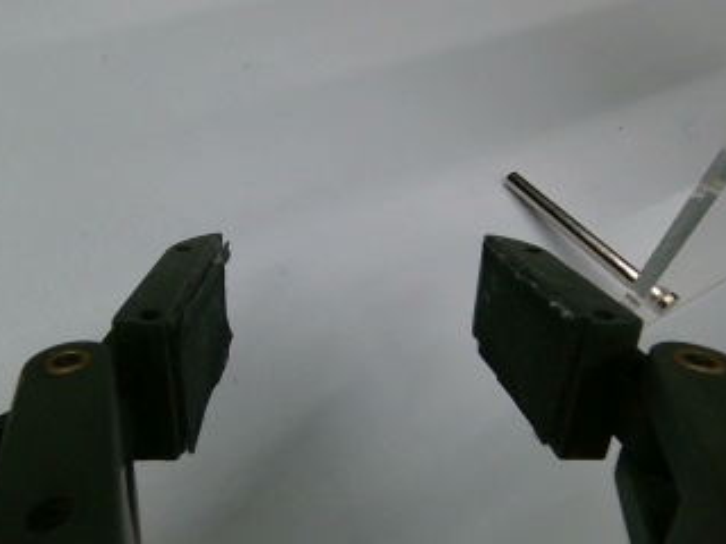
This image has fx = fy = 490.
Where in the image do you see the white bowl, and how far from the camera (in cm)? not in this picture
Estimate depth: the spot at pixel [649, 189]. about 20.7 cm
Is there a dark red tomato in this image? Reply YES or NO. NO
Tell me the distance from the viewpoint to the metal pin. about 18.3 cm
